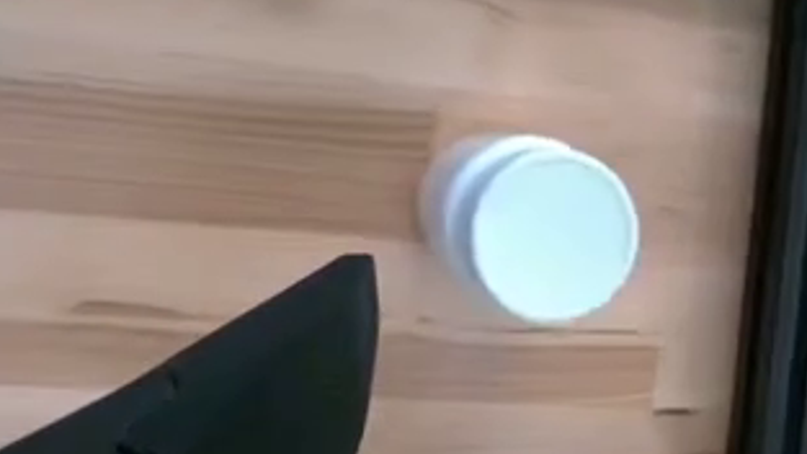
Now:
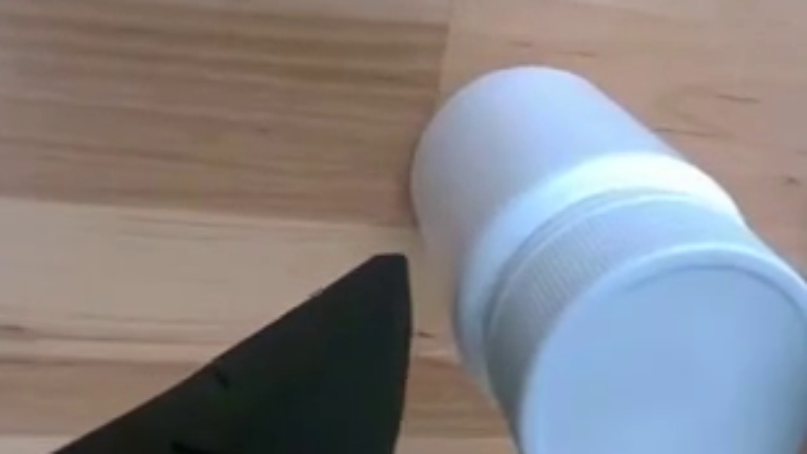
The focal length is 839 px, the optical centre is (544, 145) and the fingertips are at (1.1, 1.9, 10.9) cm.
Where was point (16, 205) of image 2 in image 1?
[181, 227]
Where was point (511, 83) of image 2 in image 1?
[476, 141]
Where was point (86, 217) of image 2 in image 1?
[223, 235]
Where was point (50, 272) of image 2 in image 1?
[196, 272]
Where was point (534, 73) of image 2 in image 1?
[490, 138]
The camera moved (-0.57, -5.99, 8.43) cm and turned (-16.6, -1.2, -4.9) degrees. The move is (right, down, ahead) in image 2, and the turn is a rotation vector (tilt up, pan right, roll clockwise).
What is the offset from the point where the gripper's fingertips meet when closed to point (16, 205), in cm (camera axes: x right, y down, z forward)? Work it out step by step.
Match in image 1: (181, 227)
Lens distortion: small
With the camera's turn undone = (181, 227) rotated by (16.6, 1.2, 4.9) degrees = (200, -49)
Disparity in y = -49 - 205 = -254 px
Pixels from centre = -49 - 145 = -194 px
Depth = (focal length * move down - pixels from centre * move ahead) / disparity = (839 * (-5.99) - (-194) * 8.43) / (-254) = (-5025.61 - (-1635.42)) / (-254) = -3390.19 / (-254) = 13.3 cm
Right of the camera = (x - centre x) * depth / focal length = (16 - 544) * 13.3 / 839 = -8.4 cm
Down from the camera = (y - centre y) * depth / focal length = (205 - 145) * 13.3 / 839 = 1.0 cm
Offset = (right, down, depth) - fingertips = (-8.4, 1.0, 13.3) - (1.1, 1.9, 10.9) = (-9.5, -0.9, 2.4) cm
If I closed now, would that point be between the fingertips? no
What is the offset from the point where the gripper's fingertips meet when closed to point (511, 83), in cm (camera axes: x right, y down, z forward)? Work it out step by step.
Match in image 1: (476, 141)
Lens distortion: small
With the camera's turn undone = (476, 141) rotated by (16.6, 1.2, 4.9) degrees = (502, -114)
Disparity in y = -114 - 83 = -197 px
Pixels from centre = -114 - 145 = -259 px
Depth = (focal length * move down - pixels from centre * move ahead) / disparity = (839 * (-5.99) - (-259) * 8.43) / (-197) = (-5025.61 - (-2183.37)) / (-197) = -2842.24 / (-197) = 14.4 cm
Right of the camera = (x - centre x) * depth / focal length = (511 - 544) * 14.4 / 839 = -0.6 cm
Down from the camera = (y - centre y) * depth / focal length = (83 - 145) * 14.4 / 839 = -1.1 cm
Offset = (right, down, depth) - fingertips = (-0.6, -1.1, 14.4) - (1.1, 1.9, 10.9) = (-1.7, -3.0, 3.5) cm
If I closed now, would that point be between the fingertips? no
